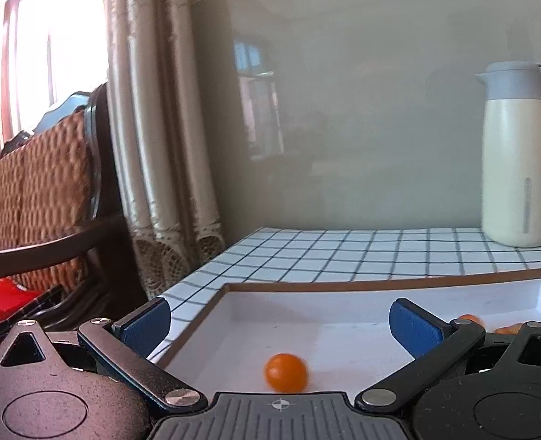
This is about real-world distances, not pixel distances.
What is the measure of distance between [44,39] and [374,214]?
1.538 m

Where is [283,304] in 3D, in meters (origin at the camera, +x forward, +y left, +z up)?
(0.323, -0.012, -0.083)

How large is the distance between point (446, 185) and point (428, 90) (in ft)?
0.559

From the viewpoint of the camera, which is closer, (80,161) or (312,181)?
(312,181)

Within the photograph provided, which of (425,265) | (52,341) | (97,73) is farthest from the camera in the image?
(97,73)

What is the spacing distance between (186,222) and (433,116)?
0.520 metres

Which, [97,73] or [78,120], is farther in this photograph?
[97,73]

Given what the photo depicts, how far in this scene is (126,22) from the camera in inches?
22.42

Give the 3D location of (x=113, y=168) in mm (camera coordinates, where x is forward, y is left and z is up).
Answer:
(715, 366, 120)

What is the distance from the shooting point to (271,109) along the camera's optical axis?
0.643 metres

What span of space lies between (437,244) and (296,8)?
0.508 metres

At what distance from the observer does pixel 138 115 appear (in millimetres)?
599

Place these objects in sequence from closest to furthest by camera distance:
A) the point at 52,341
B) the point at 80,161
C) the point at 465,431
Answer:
the point at 465,431
the point at 52,341
the point at 80,161

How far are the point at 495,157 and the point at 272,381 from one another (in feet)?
1.383

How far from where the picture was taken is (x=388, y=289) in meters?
0.293

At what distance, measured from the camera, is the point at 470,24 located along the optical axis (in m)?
0.433

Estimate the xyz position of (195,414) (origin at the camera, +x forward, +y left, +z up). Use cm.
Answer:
(5.7, 1.5, -3.8)

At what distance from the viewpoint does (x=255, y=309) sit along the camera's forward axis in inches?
13.06

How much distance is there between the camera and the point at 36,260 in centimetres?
50.8

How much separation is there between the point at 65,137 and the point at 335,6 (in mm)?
730

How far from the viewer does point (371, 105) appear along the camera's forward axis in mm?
556

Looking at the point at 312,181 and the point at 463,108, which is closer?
the point at 463,108

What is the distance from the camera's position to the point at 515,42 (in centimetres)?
40.2
